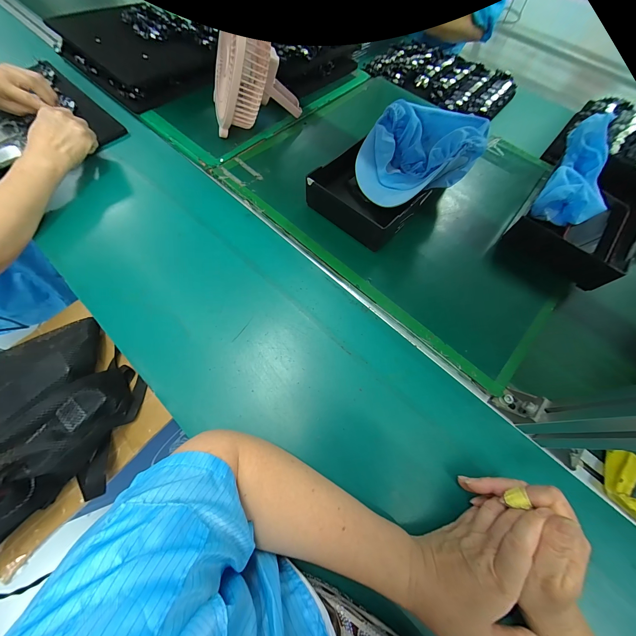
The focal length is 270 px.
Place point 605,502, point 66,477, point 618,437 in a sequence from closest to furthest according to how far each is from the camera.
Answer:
1. point 618,437
2. point 605,502
3. point 66,477

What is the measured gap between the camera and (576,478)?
32.7 cm

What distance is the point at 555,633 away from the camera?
225 mm

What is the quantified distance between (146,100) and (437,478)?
846mm

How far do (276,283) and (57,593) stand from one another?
14.27 inches

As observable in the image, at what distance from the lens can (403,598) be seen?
0.24 metres

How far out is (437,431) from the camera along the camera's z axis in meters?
0.35

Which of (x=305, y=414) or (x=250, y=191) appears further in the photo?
(x=250, y=191)

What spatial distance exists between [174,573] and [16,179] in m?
0.59

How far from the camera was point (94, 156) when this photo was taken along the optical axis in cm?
52.9

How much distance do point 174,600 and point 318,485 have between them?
0.16m

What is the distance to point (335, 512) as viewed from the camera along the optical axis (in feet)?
0.88

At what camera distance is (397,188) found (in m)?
0.45

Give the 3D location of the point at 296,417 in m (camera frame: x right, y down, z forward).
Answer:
(-0.029, 0.132, 0.359)

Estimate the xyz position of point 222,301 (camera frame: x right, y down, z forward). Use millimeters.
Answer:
(-149, -26, 420)

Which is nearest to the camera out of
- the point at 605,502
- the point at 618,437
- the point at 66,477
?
the point at 618,437

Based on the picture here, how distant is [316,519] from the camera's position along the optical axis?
25.9 centimetres

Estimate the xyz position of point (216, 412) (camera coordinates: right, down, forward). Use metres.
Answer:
(-0.135, 0.126, 0.359)

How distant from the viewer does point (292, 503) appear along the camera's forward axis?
0.854 ft

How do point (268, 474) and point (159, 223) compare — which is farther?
point (159, 223)

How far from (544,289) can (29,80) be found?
95.0cm

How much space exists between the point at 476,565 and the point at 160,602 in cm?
25.6

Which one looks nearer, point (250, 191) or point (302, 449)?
point (302, 449)
